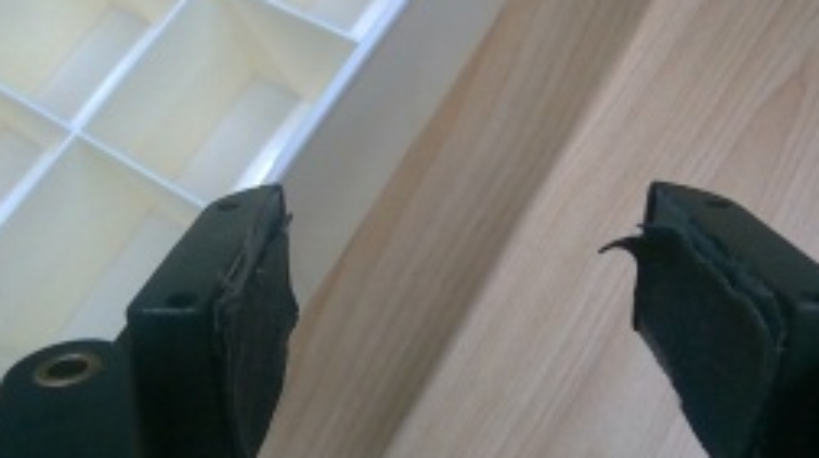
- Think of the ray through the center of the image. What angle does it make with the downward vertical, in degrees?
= 23
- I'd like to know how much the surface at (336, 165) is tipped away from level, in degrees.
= 86
